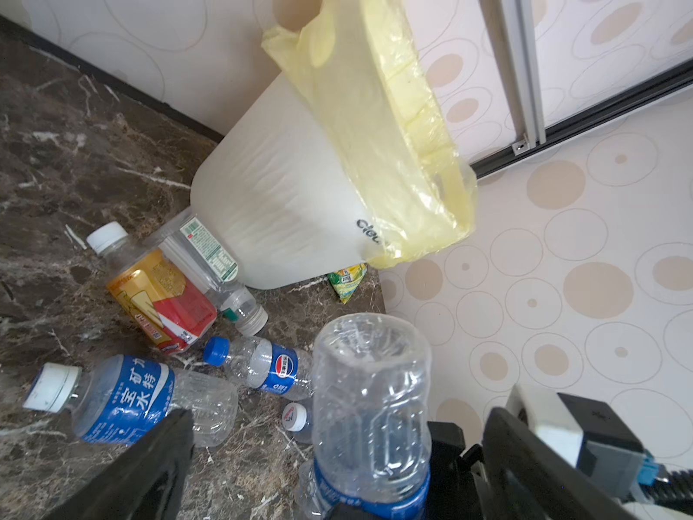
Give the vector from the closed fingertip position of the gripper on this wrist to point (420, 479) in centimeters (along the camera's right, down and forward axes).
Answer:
(4.2, 5.6, 5.8)

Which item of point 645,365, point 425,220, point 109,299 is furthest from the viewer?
point 645,365

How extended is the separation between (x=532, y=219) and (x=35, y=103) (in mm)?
835

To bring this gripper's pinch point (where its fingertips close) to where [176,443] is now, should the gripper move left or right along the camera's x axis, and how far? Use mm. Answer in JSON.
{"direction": "left", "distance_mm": 45}

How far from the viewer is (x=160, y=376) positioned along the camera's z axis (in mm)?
252

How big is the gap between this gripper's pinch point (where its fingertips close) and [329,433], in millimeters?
65

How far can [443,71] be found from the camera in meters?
0.48

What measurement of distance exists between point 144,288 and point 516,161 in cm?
76.8

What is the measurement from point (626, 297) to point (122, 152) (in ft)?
2.79

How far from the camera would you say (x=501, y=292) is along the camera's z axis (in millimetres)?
688

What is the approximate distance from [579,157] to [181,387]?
81.7 centimetres

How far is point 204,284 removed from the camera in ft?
1.06

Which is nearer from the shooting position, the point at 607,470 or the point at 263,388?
the point at 607,470

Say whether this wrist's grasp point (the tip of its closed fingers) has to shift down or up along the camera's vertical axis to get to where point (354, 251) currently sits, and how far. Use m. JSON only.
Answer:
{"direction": "up", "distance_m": 0.060}

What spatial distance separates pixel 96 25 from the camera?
0.33 meters

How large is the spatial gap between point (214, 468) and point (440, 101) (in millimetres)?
621

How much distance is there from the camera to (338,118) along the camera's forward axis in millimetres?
237

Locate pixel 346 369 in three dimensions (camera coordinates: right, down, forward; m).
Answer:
(0.000, 0.048, 0.135)

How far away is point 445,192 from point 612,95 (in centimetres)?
48.4

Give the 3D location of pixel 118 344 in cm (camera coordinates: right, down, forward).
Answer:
(-22.8, 7.9, 28.2)

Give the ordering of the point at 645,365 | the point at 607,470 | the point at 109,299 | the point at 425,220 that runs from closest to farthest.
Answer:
the point at 607,470
the point at 425,220
the point at 109,299
the point at 645,365

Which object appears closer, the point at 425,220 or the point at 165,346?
the point at 425,220

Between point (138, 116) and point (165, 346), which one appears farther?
point (138, 116)

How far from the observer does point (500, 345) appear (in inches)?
26.59

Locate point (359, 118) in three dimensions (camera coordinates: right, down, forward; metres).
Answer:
(0.010, -0.104, 0.229)

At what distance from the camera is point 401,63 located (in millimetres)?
397

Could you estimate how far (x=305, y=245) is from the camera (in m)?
0.33
